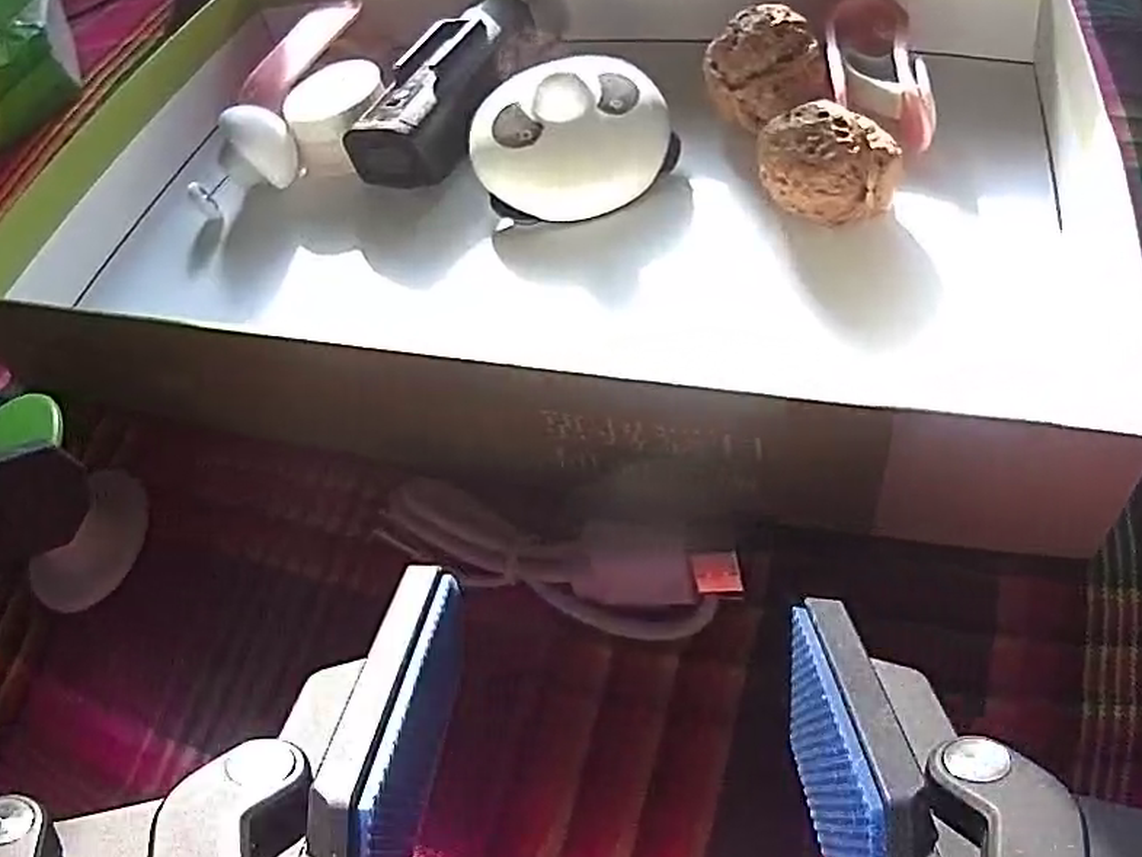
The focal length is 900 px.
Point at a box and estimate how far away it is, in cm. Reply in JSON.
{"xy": [941, 371], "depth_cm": 15.4}
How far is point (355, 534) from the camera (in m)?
0.154
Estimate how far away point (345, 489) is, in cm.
16.0
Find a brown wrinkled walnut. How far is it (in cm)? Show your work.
Position in the image: (828, 162)
Opposite edges: (757, 141), (897, 183)
Size in pixels = sqrt((897 - 757)^2 + (183 - 141)^2) = 146 px
True size: about 2.9 cm
Depth = focal length * true size / size in pixels = 900 * 2.9 / 146 = 17.9 cm
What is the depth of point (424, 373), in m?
0.130
